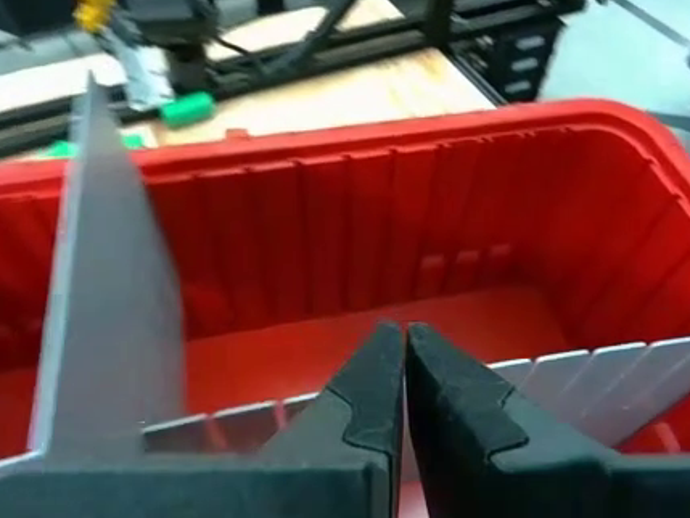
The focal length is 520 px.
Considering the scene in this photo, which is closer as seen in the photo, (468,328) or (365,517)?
(365,517)

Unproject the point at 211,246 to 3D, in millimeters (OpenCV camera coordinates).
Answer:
(-95, -9, 373)

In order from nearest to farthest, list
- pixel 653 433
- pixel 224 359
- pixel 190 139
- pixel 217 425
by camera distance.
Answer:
pixel 217 425 < pixel 653 433 < pixel 224 359 < pixel 190 139

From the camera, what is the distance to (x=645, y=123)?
341mm

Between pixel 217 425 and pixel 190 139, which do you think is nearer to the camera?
pixel 217 425

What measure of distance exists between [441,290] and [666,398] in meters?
0.204

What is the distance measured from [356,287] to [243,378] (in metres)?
0.123

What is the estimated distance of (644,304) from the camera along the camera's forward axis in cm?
35.9

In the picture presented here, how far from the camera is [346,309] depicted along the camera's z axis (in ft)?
1.550

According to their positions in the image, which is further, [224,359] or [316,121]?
[316,121]

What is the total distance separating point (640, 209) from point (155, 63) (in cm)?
63.1

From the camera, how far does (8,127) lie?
654mm

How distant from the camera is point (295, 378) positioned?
445mm

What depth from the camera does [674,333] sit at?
0.334 metres

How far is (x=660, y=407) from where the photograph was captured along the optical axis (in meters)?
0.334

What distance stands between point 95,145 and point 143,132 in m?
0.459

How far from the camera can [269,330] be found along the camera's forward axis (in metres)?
0.466

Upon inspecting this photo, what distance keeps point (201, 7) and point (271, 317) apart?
14.92 inches

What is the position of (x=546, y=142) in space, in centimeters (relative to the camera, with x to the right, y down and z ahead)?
(14.2, -8.2, 36.4)

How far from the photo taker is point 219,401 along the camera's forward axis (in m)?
0.430

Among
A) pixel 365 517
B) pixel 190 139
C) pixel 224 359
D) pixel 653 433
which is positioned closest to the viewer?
pixel 365 517

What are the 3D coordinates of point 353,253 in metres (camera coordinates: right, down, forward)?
(0.006, -0.004, 0.410)

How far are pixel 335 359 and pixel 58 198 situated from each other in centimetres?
25.1
